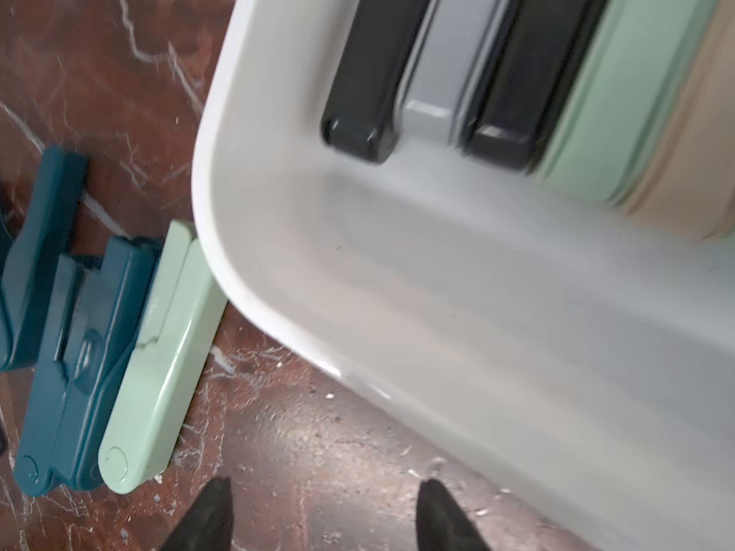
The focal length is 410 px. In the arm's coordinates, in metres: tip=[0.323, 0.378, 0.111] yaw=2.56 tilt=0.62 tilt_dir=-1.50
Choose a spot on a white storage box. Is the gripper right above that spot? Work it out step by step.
White storage box: pixel (664, 384)
Where the gripper would land: (407, 386)
Gap right in the picture: about 0.094 m
Gap up in the picture: about 0.010 m
Picture right, in the arm's axes = (cos(yaw), sin(yaw)) = (cos(2.56), sin(2.56)) = (-0.836, 0.549)
Picture up, in the arm's axes = (-sin(yaw), cos(yaw)) = (-0.549, -0.836)
Move = gap right * picture right + gap up * picture up = 0.094 * (-0.836, 0.549) + 0.010 * (-0.549, -0.836) = (-0.084, 0.043) m
Target = tip + move = (0.323, 0.378) + (-0.084, 0.043) = (0.239, 0.421) m
Length of the move = sqrt((-0.084)^2 + 0.043^2) = 0.094 m
Lined up (within 0.02 m)? 0.094 >= 0.02, so no
